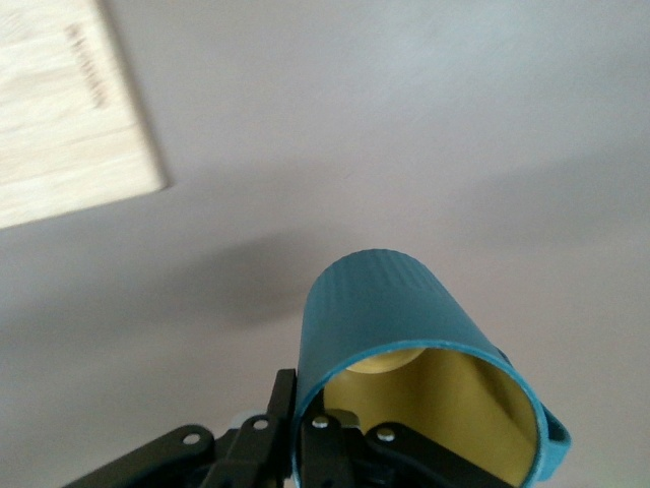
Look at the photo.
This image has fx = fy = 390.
Prompt: At what distance from the camera does the spot at pixel (59, 20) appear (cm)? A rough figure will do.
Response: 34 cm.

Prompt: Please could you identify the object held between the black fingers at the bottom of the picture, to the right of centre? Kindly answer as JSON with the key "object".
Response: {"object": "cup"}

Prompt: Farther one, the spot at pixel (455, 43) or the spot at pixel (616, 232)?
Response: The spot at pixel (616, 232).

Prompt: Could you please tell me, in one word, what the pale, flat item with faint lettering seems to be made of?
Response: Wood

Prompt: What's the range from the camera to the spot at pixel (85, 130) (cm)? A rough figure will do.
Response: 37 cm.

Prompt: How far back from the lens is the cup located at (406, 346) (cm)? A rough figure will do.
Response: 12 cm.

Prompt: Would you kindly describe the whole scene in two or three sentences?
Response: A black gripper reaches in from the bottom edge and holds a teal cup with a yellow interior, its open end facing the camera. Behind it is a plain greyish surface with soft shadows. Part of a light wooden board with faint lettering is visible in the upper left corner.

